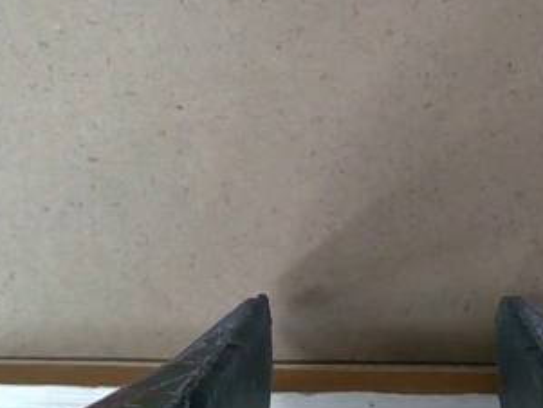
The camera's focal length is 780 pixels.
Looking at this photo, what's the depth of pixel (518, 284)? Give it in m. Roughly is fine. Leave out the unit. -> 0.14
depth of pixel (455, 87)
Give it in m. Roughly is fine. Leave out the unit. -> 0.13
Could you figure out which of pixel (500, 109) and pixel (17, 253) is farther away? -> pixel (17, 253)
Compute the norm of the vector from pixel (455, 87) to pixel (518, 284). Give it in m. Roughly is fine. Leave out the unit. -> 0.04
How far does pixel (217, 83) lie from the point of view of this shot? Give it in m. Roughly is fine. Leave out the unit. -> 0.15
